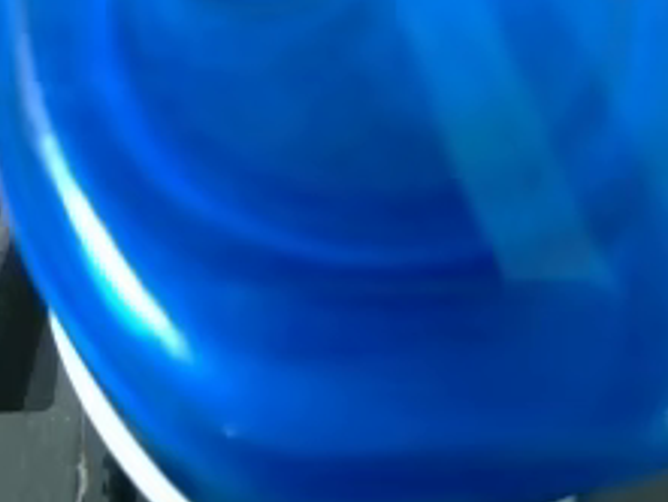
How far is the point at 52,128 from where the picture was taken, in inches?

The point at 52,128 sits about 2.2 in away.

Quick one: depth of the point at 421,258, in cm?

5.6 cm or so.

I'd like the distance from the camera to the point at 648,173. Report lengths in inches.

Depth: 2.3 in.

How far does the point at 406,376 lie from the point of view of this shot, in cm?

Close to 5.6 cm.

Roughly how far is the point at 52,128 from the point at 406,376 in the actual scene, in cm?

Somewhere around 2.5 cm.

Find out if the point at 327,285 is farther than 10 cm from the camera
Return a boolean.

false

